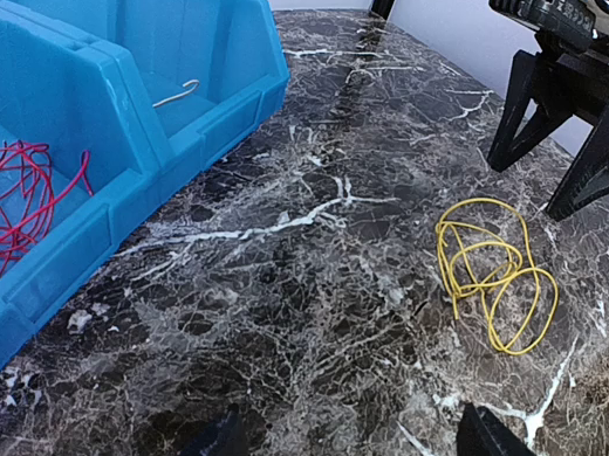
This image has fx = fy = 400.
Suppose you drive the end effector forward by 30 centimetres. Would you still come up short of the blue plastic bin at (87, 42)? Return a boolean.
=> False
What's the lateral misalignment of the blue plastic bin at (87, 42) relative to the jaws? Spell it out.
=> Fifteen centimetres to the left
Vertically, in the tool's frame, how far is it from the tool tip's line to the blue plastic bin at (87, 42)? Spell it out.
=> Ten centimetres up
